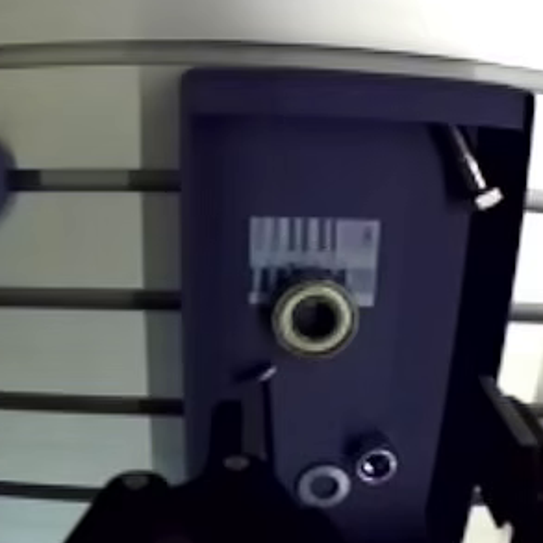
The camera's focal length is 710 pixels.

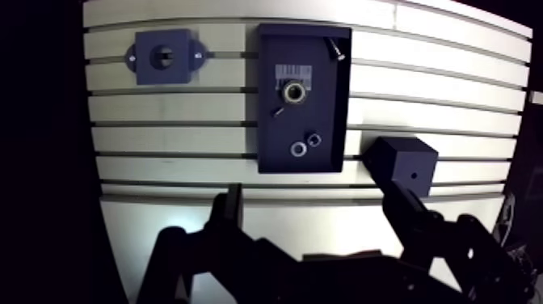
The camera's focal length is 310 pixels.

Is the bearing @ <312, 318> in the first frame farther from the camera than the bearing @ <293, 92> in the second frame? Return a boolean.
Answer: false
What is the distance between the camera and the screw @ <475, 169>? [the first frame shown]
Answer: 0.251 meters
